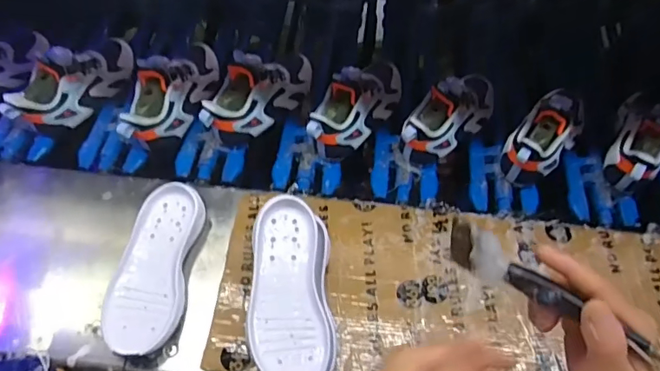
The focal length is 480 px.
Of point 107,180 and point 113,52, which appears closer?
point 107,180

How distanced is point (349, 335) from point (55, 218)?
0.39 m

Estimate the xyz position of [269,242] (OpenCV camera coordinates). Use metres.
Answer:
(-0.067, 0.063, 0.531)

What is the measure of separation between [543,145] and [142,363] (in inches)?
21.49

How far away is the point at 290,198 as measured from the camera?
1.786 feet

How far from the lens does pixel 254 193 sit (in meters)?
0.62

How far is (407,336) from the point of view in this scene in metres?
0.53

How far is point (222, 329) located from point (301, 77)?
0.38 meters

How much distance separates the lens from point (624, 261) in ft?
1.84

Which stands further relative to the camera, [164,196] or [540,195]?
[540,195]

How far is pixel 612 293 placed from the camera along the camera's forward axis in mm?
313

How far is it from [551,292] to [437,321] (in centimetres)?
22.3

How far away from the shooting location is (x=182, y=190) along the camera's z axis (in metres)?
0.59

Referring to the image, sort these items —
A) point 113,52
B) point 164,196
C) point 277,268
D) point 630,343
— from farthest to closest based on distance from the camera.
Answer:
point 113,52, point 164,196, point 277,268, point 630,343

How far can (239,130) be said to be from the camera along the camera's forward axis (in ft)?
2.17

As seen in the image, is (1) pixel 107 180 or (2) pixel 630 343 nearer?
(2) pixel 630 343

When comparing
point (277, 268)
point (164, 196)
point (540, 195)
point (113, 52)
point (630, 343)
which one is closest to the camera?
point (630, 343)

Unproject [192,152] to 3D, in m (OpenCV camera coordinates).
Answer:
(-0.194, -0.046, 0.692)

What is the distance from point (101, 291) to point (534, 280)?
46.9cm

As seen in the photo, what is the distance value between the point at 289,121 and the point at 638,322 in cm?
52.7

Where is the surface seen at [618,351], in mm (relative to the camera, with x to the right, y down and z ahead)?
(186, 106, 302)

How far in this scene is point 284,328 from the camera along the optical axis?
50.3cm

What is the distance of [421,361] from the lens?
311 mm
